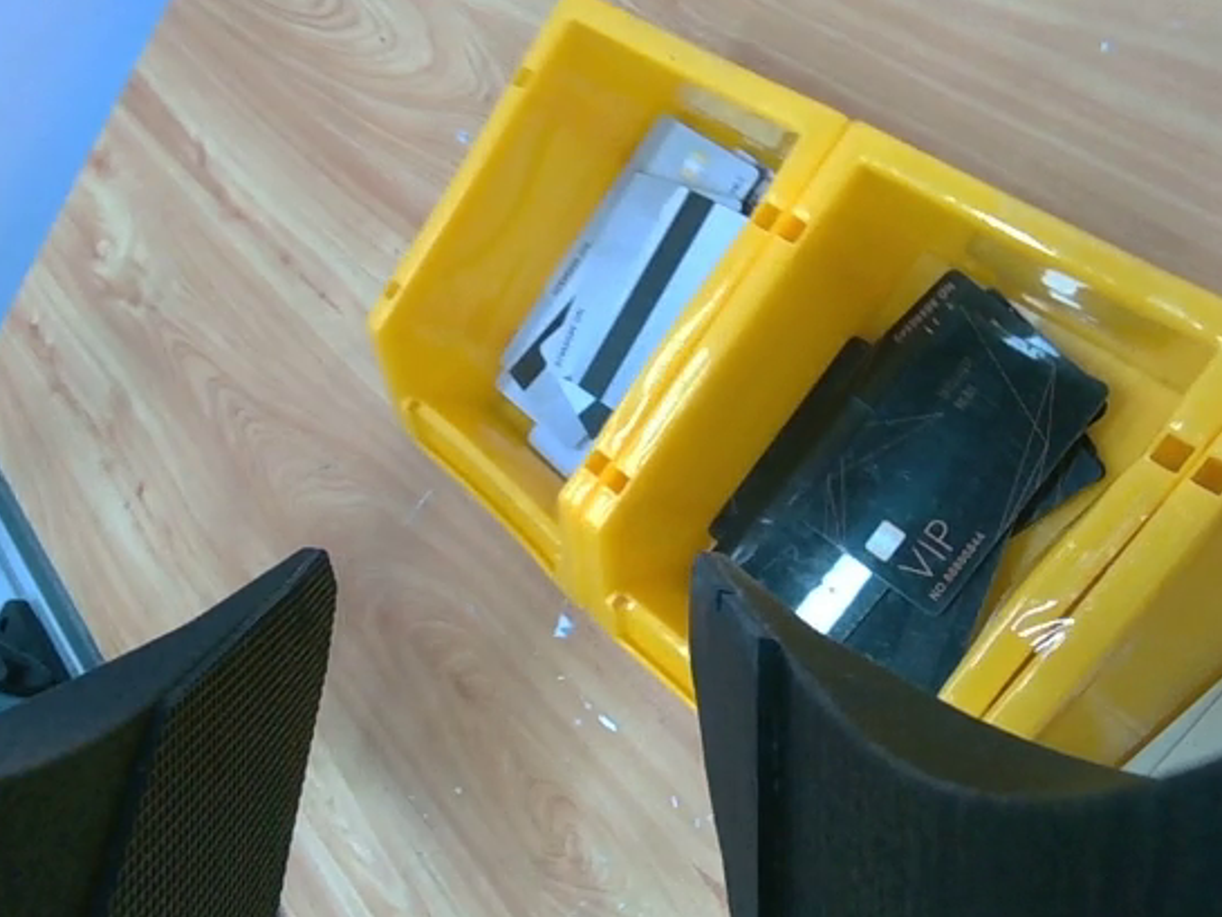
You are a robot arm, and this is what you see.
- the thin dark card at [971, 411] est. width: 6.3 cm
- true length of the thin dark card at [971, 411]: 8.8 cm
- the thin dark card at [971, 411] observed depth: 30.1 cm
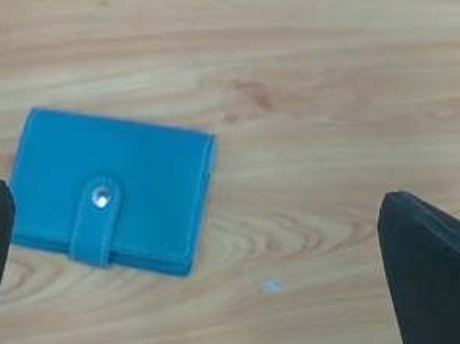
- the slate-blue card holder est. width: 10.3 cm
- the slate-blue card holder observed depth: 35.1 cm
